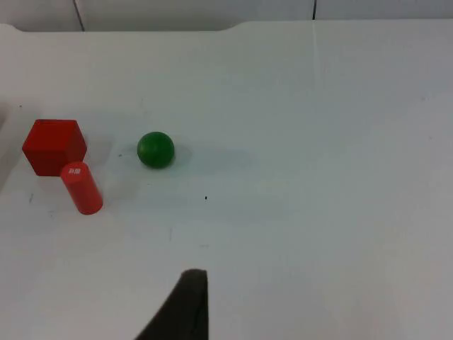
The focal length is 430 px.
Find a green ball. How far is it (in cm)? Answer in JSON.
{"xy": [154, 146], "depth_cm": 50.3}
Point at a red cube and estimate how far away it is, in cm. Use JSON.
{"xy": [54, 144], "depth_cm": 49.2}
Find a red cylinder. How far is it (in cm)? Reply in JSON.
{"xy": [76, 176], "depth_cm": 44.5}
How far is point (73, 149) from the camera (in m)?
0.514
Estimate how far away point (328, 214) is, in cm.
47.3
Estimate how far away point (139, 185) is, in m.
0.511
